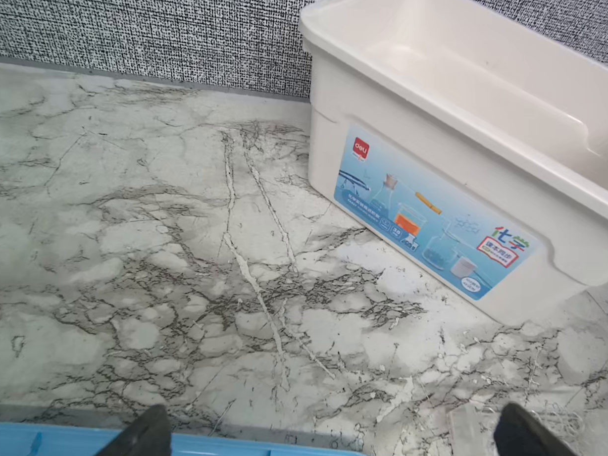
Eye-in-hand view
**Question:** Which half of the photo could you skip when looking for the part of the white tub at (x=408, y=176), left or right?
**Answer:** left

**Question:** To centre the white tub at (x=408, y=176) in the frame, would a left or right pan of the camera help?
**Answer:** right

